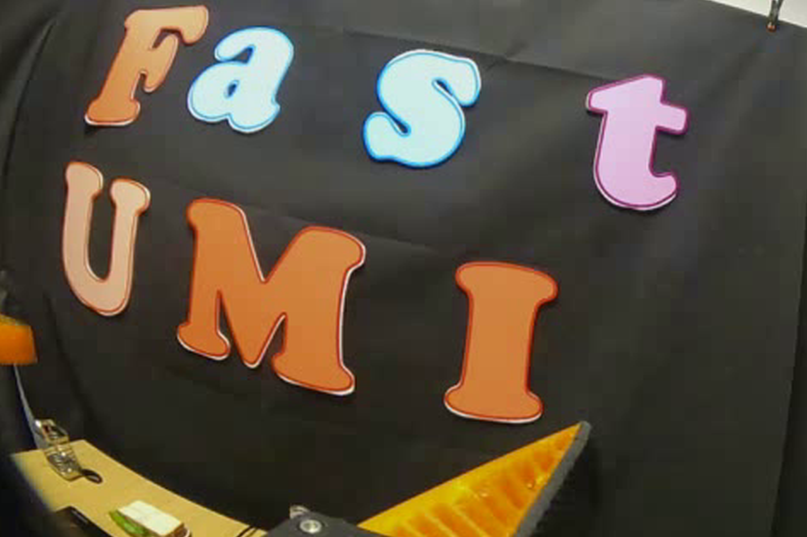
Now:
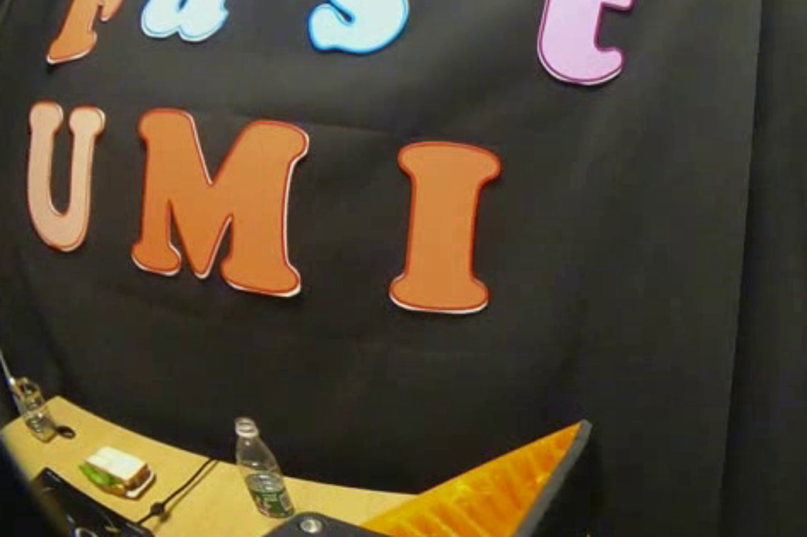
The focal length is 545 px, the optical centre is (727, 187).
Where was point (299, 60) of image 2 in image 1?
[353, 167]
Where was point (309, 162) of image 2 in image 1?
[365, 273]
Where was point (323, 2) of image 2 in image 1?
[377, 109]
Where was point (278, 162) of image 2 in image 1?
[334, 270]
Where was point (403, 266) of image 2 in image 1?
[458, 377]
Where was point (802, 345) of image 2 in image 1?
out of view
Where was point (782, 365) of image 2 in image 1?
out of view
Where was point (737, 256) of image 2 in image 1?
[788, 374]
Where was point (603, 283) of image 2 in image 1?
[656, 400]
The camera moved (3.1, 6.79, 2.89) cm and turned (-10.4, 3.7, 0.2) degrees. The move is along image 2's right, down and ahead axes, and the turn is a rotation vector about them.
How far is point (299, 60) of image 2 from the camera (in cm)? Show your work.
Match in image 1: (353, 167)
Lens distortion: too large to triangulate
Depth by eye ≈ 65.2 cm
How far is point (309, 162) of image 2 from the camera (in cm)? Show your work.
Match in image 1: (365, 273)
Lens distortion: too large to triangulate
Depth by eye ≈ 65.7 cm
